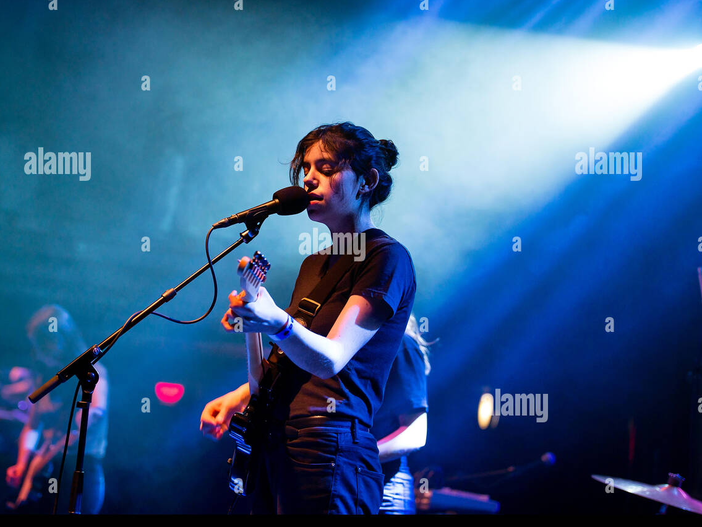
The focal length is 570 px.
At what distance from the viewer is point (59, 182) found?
3.61 m

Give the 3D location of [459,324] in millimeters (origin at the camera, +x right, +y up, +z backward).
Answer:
(746, -417, -3911)

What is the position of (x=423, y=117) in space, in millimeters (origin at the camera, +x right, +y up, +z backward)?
(490, 978, -3855)

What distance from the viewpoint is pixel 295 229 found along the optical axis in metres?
3.77

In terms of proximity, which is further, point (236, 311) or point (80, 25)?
point (80, 25)

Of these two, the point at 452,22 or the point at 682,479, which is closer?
the point at 682,479

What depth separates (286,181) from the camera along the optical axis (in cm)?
375

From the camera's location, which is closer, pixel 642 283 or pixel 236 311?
pixel 236 311

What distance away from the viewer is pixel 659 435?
3.80m

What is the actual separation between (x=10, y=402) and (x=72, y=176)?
4.78 feet

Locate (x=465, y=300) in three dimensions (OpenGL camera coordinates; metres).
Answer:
(0.78, -0.26, -3.91)

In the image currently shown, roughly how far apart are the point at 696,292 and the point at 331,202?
3.23 meters

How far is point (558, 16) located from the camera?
154 inches

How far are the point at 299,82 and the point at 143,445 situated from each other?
257 centimetres

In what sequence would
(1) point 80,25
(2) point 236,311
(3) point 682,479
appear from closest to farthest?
1. (2) point 236,311
2. (3) point 682,479
3. (1) point 80,25

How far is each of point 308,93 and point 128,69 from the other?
118cm

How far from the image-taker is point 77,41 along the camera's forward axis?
3.65 m

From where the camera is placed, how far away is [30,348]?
350 cm

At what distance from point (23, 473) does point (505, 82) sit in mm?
3963

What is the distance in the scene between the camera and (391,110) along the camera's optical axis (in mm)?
3829

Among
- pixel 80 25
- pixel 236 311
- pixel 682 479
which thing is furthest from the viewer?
pixel 80 25

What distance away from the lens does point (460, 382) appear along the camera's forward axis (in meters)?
3.85

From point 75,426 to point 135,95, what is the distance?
216cm
